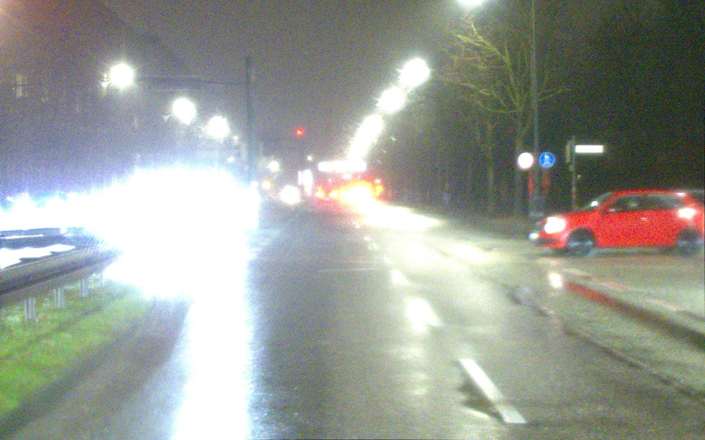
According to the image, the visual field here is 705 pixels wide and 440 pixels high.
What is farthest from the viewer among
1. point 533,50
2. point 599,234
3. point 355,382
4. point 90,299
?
point 533,50

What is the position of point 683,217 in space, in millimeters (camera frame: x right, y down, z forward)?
(7353, 56, 27736)

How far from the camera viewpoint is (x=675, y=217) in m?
27.7

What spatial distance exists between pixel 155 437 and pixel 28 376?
5.41 feet

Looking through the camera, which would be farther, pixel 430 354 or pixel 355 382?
pixel 430 354

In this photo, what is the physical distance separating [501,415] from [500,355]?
3.18 metres

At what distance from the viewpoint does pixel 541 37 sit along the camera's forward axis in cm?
5641

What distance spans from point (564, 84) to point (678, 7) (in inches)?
783

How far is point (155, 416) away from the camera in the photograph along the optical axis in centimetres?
873

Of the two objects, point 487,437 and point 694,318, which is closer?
point 487,437

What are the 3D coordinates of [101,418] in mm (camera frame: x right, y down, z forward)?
(-1719, 1393, 8694)

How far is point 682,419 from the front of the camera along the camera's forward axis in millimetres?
8669

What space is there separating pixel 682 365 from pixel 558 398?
2309 mm

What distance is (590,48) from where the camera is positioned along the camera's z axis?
55.1 meters

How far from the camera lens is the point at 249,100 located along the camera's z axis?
42.0m

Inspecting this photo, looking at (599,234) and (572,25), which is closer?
(599,234)

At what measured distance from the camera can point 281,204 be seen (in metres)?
42.3

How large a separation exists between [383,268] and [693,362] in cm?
1230

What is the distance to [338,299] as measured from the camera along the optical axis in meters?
17.9

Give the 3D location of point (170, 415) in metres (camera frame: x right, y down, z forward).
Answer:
(-1.25, 1.39, 8.80)

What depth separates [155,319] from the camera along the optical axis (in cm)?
1408

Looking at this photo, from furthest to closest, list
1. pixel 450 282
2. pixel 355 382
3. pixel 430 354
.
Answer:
pixel 450 282
pixel 430 354
pixel 355 382

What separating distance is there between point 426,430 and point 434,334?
5339 millimetres
